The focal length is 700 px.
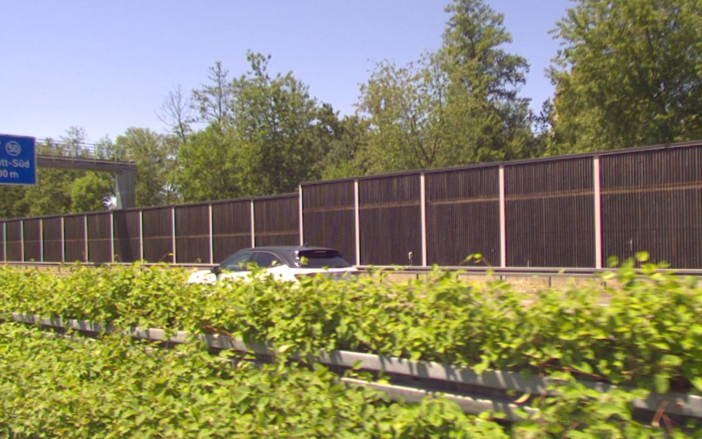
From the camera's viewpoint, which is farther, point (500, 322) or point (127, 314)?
point (127, 314)

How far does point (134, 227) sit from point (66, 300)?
135 feet

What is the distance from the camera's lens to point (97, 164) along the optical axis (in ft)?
159

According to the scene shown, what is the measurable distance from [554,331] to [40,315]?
21.6 ft

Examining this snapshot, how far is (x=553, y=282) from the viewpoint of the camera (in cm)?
425

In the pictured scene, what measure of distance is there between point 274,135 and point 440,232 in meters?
14.0

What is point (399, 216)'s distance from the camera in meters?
31.3

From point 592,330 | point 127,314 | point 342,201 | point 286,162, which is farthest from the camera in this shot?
point 286,162

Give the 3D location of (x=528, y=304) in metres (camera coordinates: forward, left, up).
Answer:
(4.29, -1.11, -0.51)

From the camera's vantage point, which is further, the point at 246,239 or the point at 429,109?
the point at 246,239

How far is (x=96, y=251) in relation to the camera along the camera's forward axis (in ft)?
169

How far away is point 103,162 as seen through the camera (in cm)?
4906

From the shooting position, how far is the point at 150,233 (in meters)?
46.1

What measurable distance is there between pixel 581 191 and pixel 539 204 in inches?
69.2

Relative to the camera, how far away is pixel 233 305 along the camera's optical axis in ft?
20.6

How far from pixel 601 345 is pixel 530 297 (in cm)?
61

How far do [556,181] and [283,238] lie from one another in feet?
51.8

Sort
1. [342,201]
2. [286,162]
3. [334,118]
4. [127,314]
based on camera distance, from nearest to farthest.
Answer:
[127,314] < [342,201] < [286,162] < [334,118]

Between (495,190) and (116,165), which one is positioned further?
(116,165)

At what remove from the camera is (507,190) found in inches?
1076

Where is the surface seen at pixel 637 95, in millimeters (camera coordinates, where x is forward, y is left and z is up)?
(24915, -10396, 4344)

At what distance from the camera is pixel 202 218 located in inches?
1654

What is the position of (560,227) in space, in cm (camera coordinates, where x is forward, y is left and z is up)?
(2572, -786, -28)
